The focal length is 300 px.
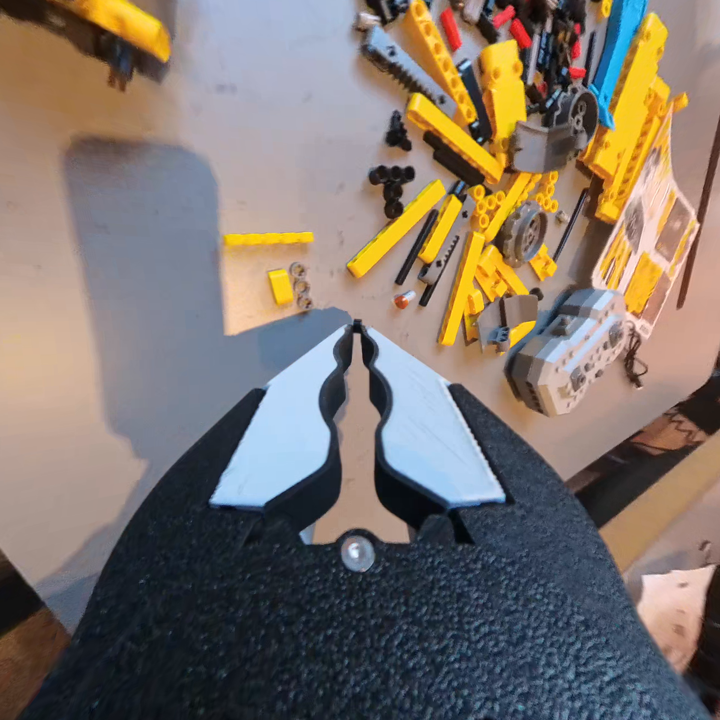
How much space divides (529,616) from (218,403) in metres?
0.141

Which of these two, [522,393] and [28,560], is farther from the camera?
[522,393]

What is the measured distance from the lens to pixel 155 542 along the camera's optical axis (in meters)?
0.056

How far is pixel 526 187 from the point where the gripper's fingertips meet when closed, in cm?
15.0

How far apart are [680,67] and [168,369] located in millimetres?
430

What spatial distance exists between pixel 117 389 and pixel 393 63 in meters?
0.190

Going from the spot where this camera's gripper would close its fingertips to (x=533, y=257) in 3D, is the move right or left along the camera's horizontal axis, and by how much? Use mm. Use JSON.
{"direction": "right", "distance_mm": 126}

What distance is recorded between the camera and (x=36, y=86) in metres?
0.097

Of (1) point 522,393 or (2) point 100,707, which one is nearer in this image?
(2) point 100,707

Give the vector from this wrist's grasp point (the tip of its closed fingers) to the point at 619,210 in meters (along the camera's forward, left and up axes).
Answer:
(0.072, -0.193, 0.097)

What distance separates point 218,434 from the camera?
0.079 metres

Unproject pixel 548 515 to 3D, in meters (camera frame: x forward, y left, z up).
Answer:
(0.062, -0.038, -0.032)

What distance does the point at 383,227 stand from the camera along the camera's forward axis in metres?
0.164

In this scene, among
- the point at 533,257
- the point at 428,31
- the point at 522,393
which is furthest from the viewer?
the point at 522,393

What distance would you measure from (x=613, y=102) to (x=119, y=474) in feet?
1.183

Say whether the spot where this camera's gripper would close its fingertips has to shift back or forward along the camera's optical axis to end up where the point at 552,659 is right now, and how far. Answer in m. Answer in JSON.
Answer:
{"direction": "back", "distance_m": 0.112}

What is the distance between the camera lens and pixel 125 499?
14.0cm

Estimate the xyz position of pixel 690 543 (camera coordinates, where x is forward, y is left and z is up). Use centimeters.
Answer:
(33.2, -36.4, -20.2)

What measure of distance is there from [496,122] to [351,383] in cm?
16.9

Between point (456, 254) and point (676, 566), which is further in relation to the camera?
point (676, 566)

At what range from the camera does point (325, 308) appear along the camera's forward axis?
6.34 inches

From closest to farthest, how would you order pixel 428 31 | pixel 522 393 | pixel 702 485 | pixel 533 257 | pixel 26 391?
pixel 26 391 < pixel 428 31 < pixel 533 257 < pixel 522 393 < pixel 702 485

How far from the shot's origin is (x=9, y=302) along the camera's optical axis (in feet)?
0.352

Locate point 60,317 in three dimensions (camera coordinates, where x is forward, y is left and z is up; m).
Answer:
(0.114, 0.113, 0.016)

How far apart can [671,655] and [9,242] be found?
53.2 centimetres

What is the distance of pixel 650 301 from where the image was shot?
0.318 metres

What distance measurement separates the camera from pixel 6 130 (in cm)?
9.7
